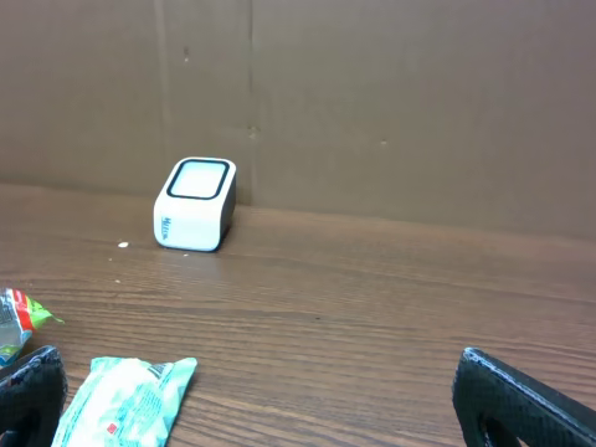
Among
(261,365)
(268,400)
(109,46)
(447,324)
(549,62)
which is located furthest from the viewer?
(109,46)

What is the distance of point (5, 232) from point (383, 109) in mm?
560

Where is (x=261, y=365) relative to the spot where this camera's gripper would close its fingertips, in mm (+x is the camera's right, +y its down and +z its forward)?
(-22, 88, 250)

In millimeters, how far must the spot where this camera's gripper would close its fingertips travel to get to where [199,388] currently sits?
253

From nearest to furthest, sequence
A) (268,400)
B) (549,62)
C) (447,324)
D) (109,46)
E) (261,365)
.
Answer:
(268,400)
(261,365)
(447,324)
(549,62)
(109,46)

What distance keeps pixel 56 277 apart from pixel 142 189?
265 mm

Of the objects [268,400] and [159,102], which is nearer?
[268,400]

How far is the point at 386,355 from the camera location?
36.5 centimetres

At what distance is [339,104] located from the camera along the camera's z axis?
0.576m

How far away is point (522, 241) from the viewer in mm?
586

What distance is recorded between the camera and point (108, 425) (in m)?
0.244

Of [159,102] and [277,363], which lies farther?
[159,102]

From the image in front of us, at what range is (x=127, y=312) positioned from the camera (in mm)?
394

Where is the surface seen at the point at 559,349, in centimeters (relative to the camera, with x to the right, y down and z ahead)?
(23.6, 11.4, 38.9)

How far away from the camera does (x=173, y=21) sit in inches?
22.05

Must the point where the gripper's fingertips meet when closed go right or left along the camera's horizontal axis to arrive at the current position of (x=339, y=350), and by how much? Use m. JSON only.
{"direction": "right", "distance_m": 0.046}

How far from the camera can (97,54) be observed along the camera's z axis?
0.592 m

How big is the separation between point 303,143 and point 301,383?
0.372 metres

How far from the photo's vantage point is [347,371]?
0.345 meters

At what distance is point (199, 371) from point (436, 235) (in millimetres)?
393

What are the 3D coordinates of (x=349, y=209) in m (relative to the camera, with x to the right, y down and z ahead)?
(0.078, -0.022, 0.637)

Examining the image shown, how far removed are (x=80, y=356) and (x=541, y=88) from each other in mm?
608

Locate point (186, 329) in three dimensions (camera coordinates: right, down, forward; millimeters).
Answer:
(-107, 102, 378)

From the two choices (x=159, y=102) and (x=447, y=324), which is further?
(x=159, y=102)

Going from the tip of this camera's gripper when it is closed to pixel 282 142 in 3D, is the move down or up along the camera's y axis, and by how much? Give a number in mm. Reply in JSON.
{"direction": "up", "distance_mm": 157}

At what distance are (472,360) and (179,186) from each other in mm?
480

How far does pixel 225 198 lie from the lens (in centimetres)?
51.4
